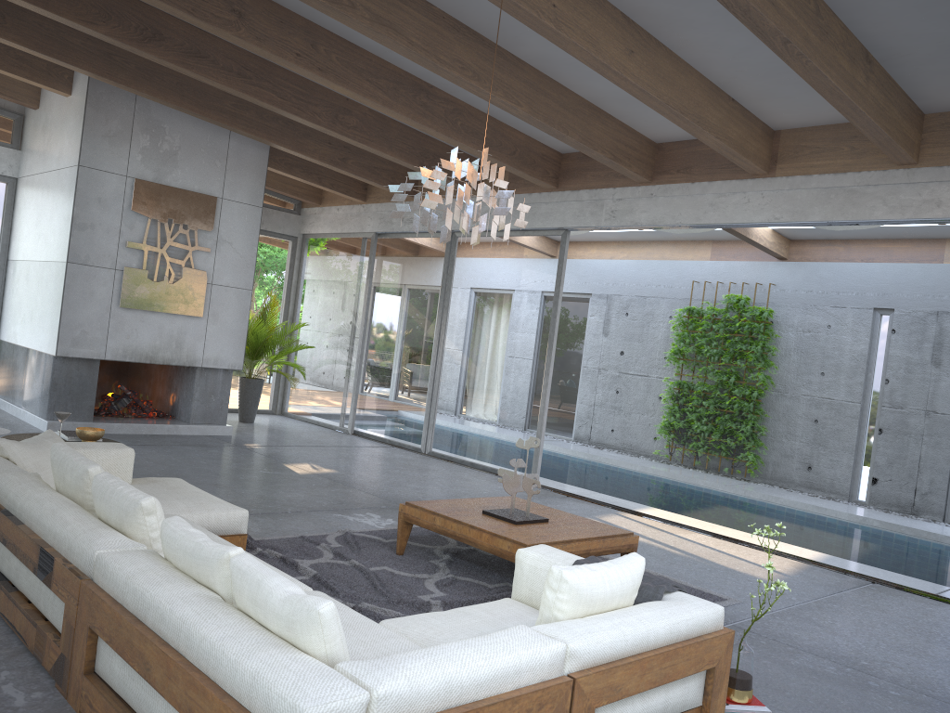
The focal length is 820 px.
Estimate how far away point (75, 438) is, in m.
5.543
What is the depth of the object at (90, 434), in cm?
537.3
